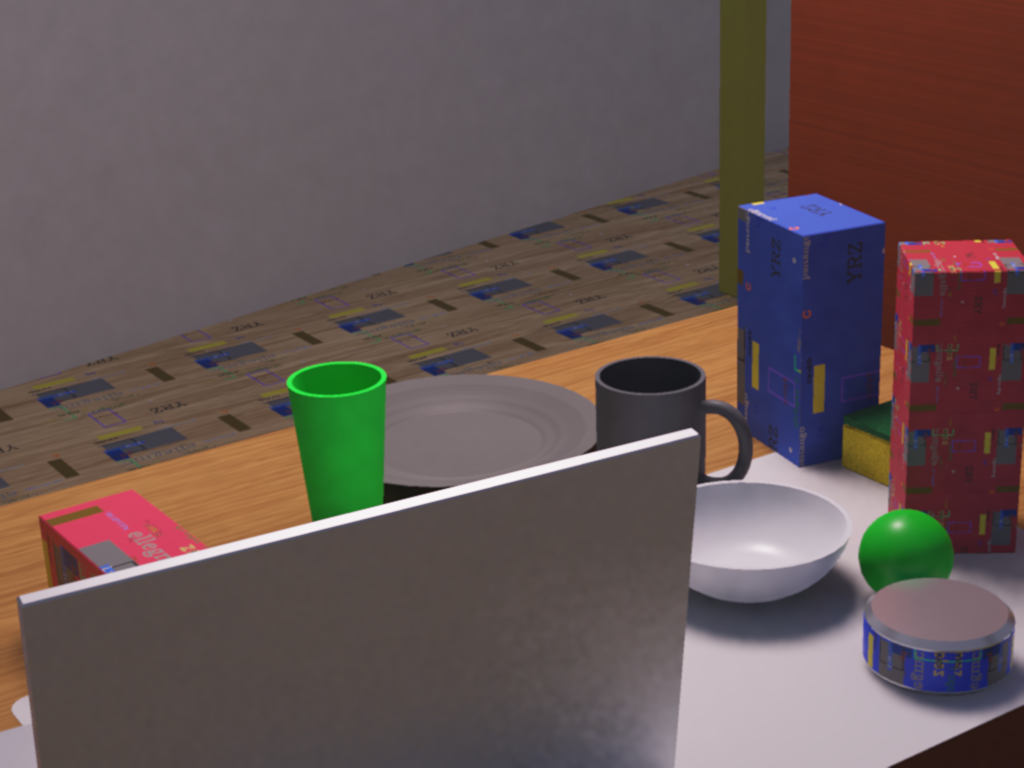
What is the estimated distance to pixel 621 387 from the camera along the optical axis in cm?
127.6

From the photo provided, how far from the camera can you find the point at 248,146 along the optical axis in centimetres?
428.3

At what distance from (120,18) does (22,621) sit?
134.74 inches

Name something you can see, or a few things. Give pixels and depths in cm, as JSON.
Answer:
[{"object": "cup", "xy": [340, 435], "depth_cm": 119.0}, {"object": "can", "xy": [938, 636], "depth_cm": 101.3}]

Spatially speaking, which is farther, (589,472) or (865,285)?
(865,285)

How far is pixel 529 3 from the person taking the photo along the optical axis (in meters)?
4.819

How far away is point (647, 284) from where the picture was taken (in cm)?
449.5

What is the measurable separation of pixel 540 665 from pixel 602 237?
160.04 inches

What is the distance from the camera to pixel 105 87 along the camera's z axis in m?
3.975

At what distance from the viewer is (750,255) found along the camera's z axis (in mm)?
1334

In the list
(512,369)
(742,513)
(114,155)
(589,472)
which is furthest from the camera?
(114,155)

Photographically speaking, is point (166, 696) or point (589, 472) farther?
point (589, 472)

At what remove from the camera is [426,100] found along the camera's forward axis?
4.642 meters

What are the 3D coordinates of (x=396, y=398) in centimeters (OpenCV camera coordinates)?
(-9.2, 1.2, 145.0)

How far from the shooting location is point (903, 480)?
3.862 ft

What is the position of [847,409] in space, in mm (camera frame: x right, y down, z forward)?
(245, 19, 1322)

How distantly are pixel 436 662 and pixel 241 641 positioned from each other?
0.334 feet

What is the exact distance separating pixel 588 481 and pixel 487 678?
0.352 feet
